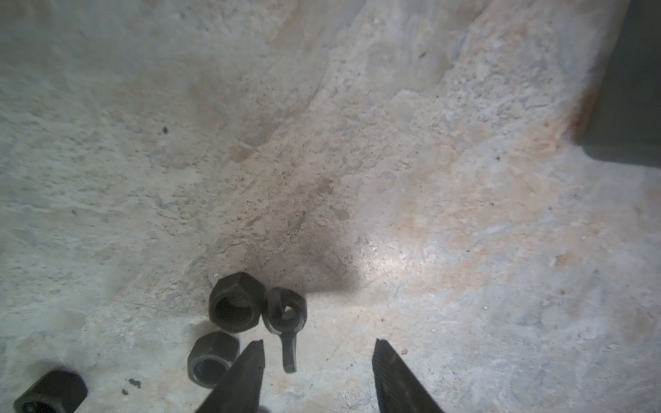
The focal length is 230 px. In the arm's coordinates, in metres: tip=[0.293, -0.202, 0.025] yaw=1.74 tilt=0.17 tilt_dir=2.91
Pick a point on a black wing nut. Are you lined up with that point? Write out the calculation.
Black wing nut: at (285, 314)
Spot straight below the gripper: (314, 317)
Offset right in the picture ≈ -0.013 m
Offset up in the picture ≈ 0.004 m
Picture right, in the arm's axes = (cos(yaw), sin(yaw)) = (cos(1.74), sin(1.74)) = (-0.168, 0.986)
Picture up, in the arm's axes = (-sin(yaw), cos(yaw)) = (-0.986, -0.168)
Move = offset right · picture right + offset up · picture up = -0.013 · (-0.168, 0.986) + 0.004 · (-0.986, -0.168) = (-0.002, -0.013) m
Goal = tip + move = (0.293, -0.202) + (-0.002, -0.013) = (0.291, -0.215) m
Distance to move = √((-0.002)² + (-0.013)²) = 0.013 m
Lined up (within 0.02 m)? 0.013 < 0.02, so yes
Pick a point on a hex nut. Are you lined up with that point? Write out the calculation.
Hex nut: at (236, 307)
Spot straight below the gripper: (314, 317)
Offset right in the picture ≈ -0.035 m
Offset up in the picture ≈ 0.011 m
Picture right, in the arm's axes = (cos(yaw), sin(yaw)) = (cos(1.74), sin(1.74)) = (-0.168, 0.986)
Picture up, in the arm's axes = (-sin(yaw), cos(yaw)) = (-0.986, -0.168)
Move = offset right · picture right + offset up · picture up = -0.035 · (-0.168, 0.986) + 0.011 · (-0.986, -0.168) = (-0.005, -0.036) m
Goal = tip + move = (0.293, -0.202) + (-0.005, -0.036) = (0.288, -0.238) m
Distance to move = √((-0.005)² + (-0.036)²) = 0.036 m
Lined up (within 0.02 m)? 0.036 ≥ 0.02, so no
